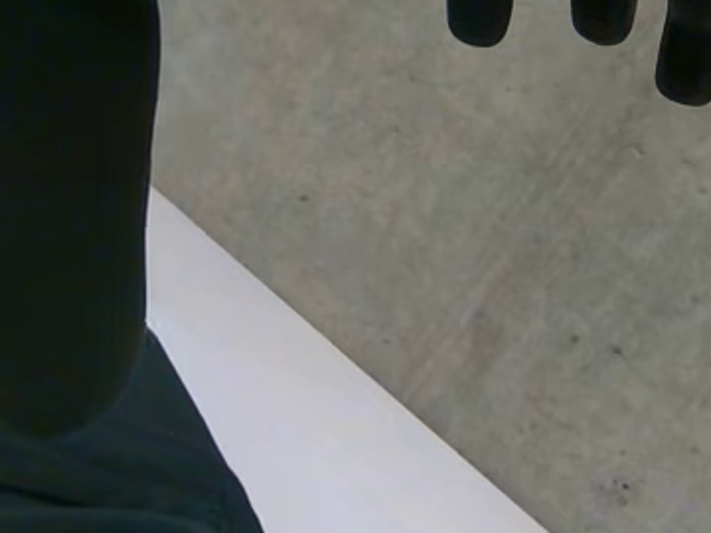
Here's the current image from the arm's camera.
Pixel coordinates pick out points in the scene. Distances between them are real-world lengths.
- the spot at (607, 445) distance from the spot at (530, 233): 19.9 centimetres
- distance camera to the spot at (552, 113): 68.7 centimetres
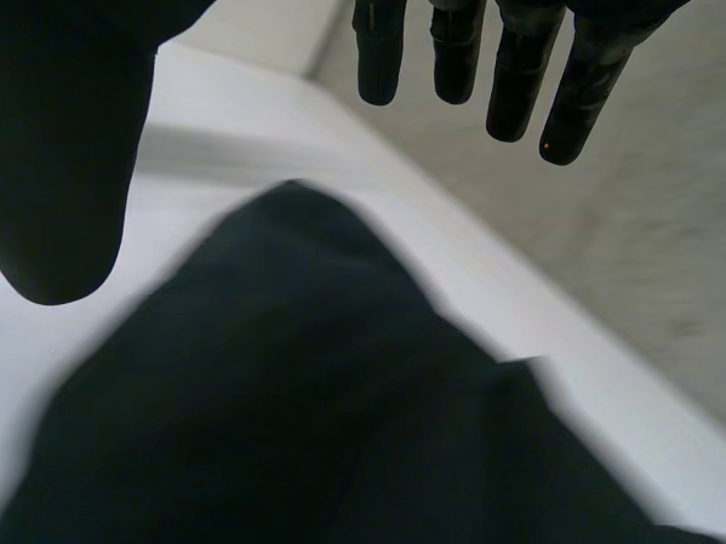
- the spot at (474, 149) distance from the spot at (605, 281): 28.1 centimetres
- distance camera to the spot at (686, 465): 47.7 centimetres
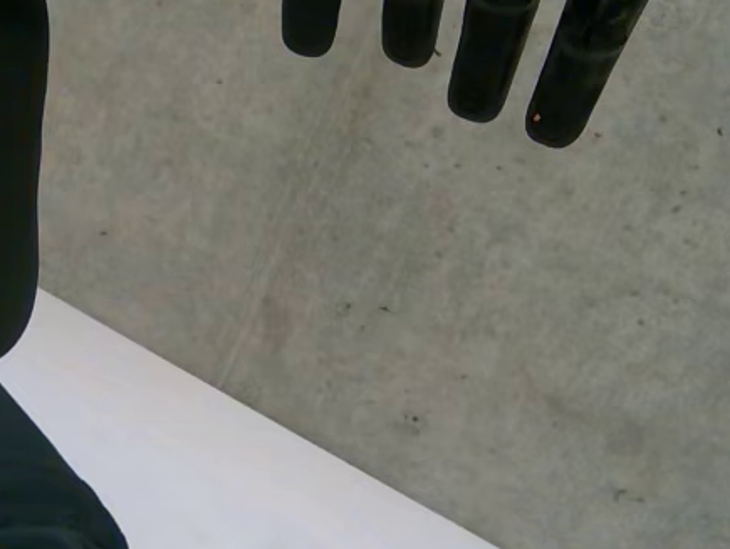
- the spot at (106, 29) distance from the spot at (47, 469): 58.5 centimetres
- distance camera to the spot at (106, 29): 75.1 centimetres
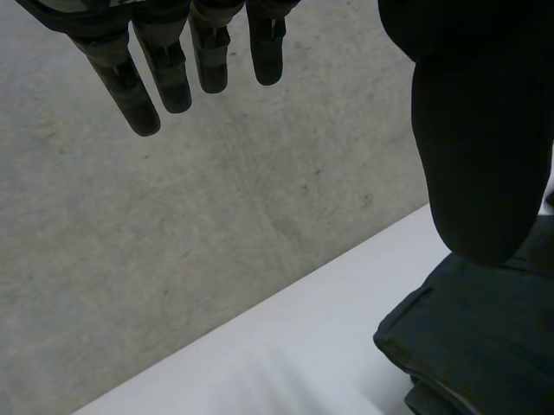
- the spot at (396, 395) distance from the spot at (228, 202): 39.5 centimetres
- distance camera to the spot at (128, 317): 55.6 centimetres
